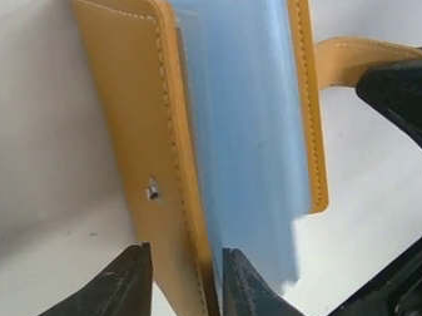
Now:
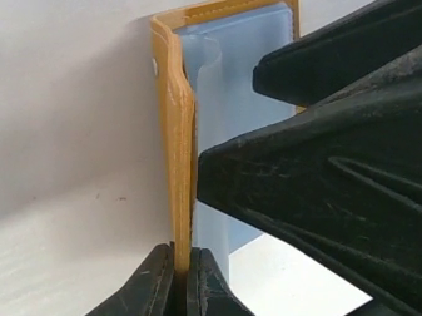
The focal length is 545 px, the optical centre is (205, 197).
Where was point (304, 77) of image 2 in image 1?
hidden
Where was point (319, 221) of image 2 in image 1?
moved
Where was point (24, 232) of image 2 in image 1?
out of view
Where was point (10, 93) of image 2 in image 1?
out of view
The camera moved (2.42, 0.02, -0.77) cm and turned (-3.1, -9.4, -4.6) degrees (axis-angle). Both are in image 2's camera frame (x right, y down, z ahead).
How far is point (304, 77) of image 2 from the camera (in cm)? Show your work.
In image 1: hidden, so can't triangulate
Depth by eye ≈ 19.3 cm
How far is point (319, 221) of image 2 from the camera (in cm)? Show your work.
In image 1: it moved, so can't triangulate
Depth by eye ≈ 12.7 cm
